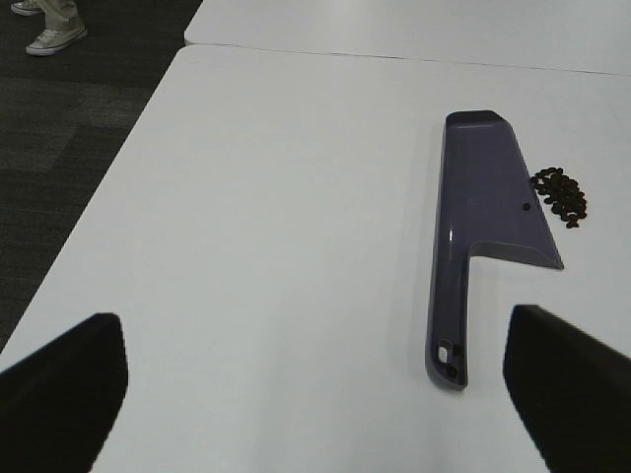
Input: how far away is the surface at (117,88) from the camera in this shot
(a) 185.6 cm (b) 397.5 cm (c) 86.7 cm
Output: (a)
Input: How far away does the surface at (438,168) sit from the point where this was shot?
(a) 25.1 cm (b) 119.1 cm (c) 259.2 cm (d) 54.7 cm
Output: (d)
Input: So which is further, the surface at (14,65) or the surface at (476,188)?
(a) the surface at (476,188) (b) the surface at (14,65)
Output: (b)
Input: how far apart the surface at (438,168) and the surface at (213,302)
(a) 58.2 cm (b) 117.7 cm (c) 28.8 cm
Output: (c)
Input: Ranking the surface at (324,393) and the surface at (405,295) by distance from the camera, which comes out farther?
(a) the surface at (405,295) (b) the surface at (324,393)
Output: (a)
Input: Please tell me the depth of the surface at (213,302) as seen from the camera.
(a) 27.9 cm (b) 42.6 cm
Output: (b)
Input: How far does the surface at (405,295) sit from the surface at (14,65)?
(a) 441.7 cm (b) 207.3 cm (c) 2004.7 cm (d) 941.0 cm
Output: (b)
